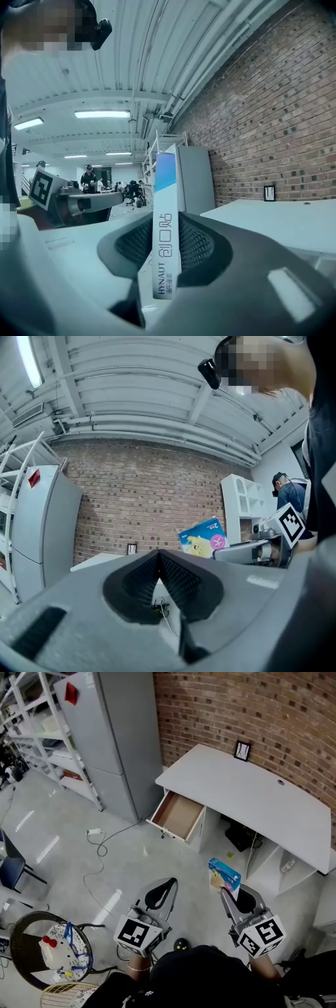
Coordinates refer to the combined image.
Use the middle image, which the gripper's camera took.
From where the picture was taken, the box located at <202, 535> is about 7.5 inches away.
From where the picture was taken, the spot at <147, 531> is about 46.3 inches away.
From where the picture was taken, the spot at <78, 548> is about 34.7 inches away.
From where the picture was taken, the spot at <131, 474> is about 50.8 inches away.
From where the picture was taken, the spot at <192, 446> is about 66.0 inches away.
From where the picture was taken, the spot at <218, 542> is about 7.2 inches away.
